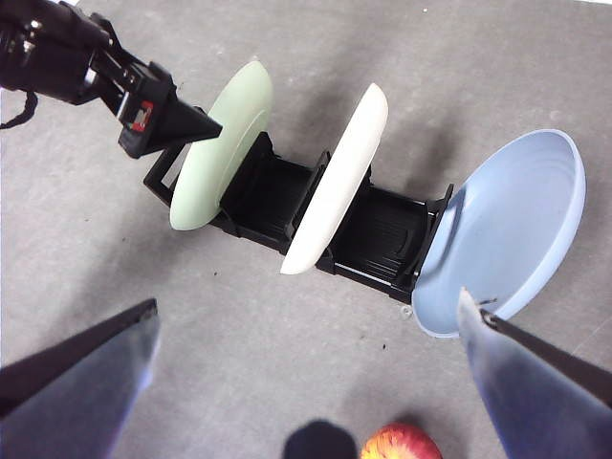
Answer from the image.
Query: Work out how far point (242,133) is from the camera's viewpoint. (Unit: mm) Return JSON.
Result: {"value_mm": 433}
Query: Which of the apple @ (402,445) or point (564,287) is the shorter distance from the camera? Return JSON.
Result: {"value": "apple @ (402,445)"}
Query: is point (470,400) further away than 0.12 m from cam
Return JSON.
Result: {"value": false}
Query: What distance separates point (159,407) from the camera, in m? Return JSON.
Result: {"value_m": 0.093}
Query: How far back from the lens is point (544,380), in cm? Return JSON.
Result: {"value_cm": 7.9}
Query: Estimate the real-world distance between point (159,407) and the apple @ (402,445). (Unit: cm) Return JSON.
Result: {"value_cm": 30.8}
